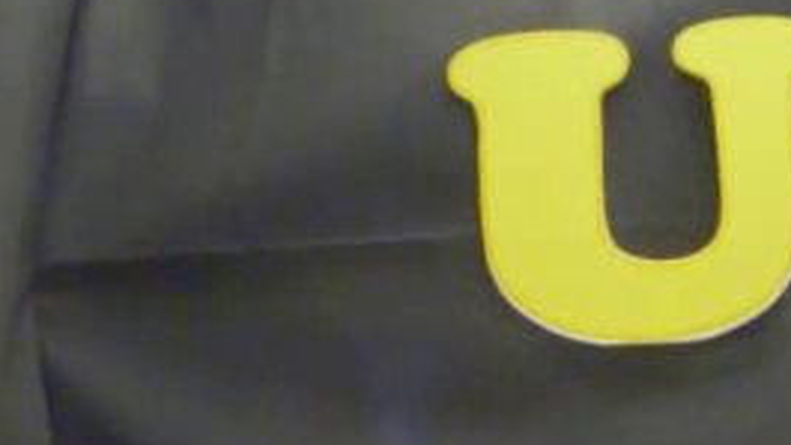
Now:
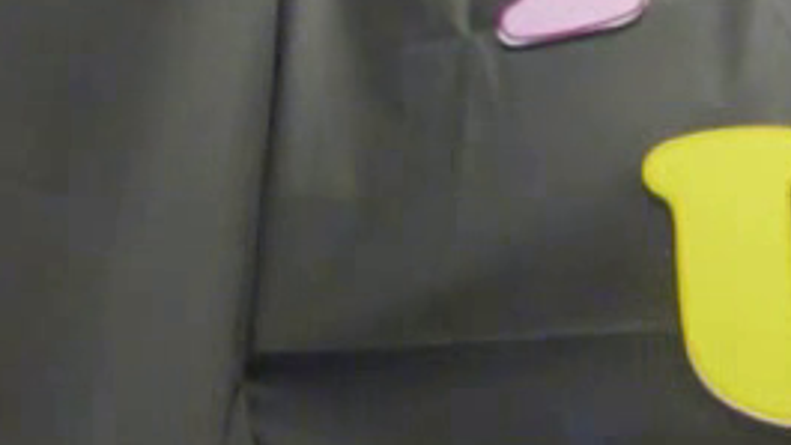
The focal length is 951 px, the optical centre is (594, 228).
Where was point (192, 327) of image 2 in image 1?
out of view
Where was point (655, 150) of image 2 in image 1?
[462, 52]
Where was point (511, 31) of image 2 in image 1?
out of view
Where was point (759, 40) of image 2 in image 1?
out of view
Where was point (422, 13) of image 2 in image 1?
out of view
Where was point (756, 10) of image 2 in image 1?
out of view
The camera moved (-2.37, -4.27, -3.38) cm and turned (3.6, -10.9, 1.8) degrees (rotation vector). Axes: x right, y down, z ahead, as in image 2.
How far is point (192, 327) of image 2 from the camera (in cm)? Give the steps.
In image 1: out of view, so can't triangulate
Estimated depth ~ 105.0 cm
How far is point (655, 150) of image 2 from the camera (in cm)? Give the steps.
In image 1: (462, 52)
Lens distortion: too large to triangulate
Estimated depth ~ 99.3 cm
